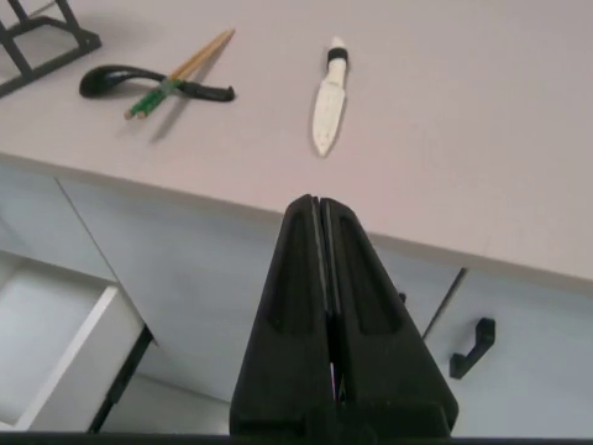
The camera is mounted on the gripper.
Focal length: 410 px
Query: How far from the camera would you say pixel (62, 261) is?
Result: I'd estimate 0.556 meters.
Query: Range to pixel (470, 349)?
Result: Maybe 0.445 meters.
Query: From where this photo was taken, how far away is pixel (471, 30)?
Result: About 0.583 meters from the camera.
Query: From the camera, how far is pixel (345, 114)?
Result: Looks like 0.426 meters.
Query: How much distance separates the camera from pixel (36, 189)?
Result: I'd say 0.414 meters.
